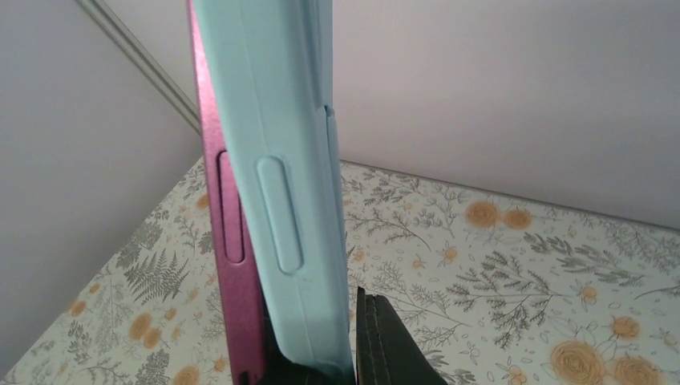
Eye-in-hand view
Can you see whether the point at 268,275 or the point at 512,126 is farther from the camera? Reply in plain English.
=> The point at 512,126 is deeper.
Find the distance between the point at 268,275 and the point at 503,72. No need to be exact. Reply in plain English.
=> Roughly 32 centimeters.
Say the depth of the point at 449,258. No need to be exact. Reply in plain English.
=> Roughly 41 centimeters.
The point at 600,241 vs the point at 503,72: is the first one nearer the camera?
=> nope
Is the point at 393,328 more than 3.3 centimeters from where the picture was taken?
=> yep
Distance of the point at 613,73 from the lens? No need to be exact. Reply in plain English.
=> The depth is 26 centimeters.
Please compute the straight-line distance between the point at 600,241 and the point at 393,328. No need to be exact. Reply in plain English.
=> I get 39 centimeters.
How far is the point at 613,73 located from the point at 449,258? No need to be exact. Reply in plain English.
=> 24 centimeters
